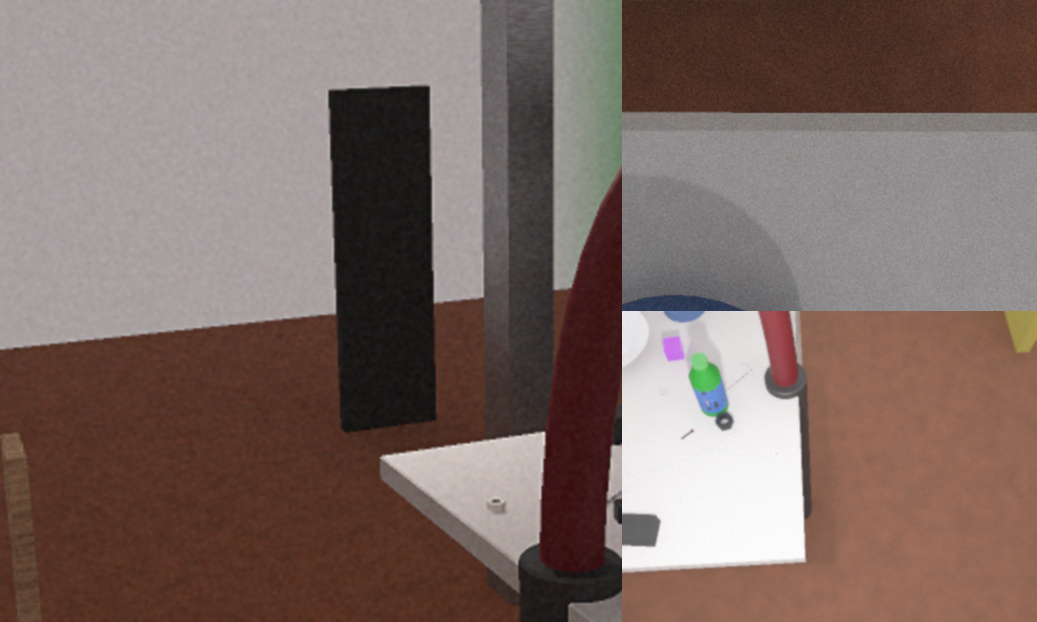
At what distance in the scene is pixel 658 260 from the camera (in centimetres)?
18.6

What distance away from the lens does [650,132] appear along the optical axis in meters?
0.177

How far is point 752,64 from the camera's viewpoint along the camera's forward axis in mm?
896

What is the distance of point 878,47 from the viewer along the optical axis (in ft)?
2.991

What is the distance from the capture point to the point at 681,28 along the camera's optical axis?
2.865 ft

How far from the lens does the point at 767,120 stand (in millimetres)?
189

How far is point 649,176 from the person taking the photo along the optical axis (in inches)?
7.07

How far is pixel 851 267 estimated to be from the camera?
193 mm

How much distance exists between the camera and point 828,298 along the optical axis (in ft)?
0.639

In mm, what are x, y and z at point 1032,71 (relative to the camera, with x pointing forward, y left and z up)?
(945, -310, 129)

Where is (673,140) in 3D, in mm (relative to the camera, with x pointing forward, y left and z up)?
(178, 50, 5)

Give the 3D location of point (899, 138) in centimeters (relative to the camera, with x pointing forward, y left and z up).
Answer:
(18.5, -2.2, 0.5)
